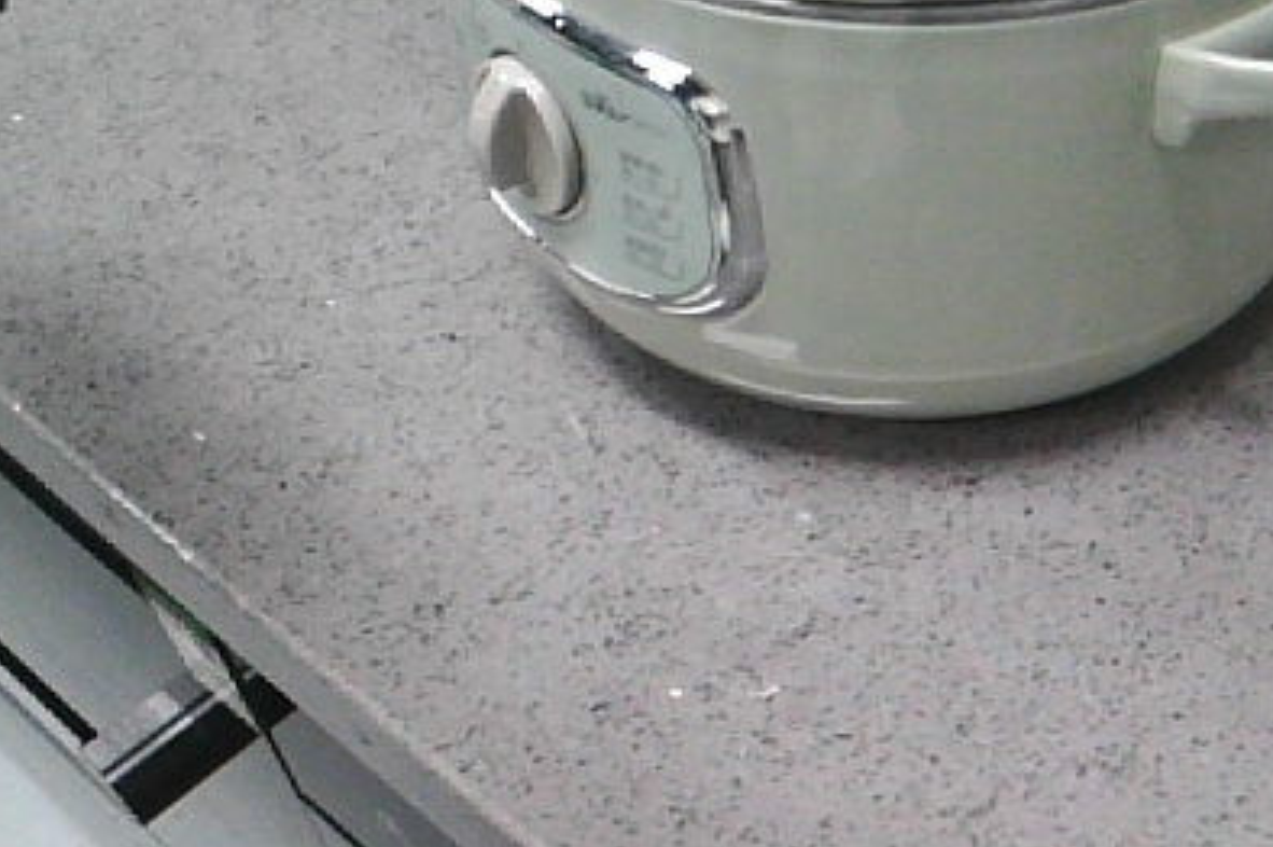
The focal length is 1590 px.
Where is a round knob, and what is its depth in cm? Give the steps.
Position in the image: (521, 130)
Opposite edges: (491, 56), (552, 213)
Apparent size = √((552 − 491)² + (213 − 56)²) = 168 px
Actual size ≈ 3.8 cm
Depth = focal length × actual size ÷ apparent size = 1590 × 3.8 ÷ 168 = 36.0 cm
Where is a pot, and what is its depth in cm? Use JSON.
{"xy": [967, 185], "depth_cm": 35.4}
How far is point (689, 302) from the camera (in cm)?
38.5
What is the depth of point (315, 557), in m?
0.41
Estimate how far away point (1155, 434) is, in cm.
43.4
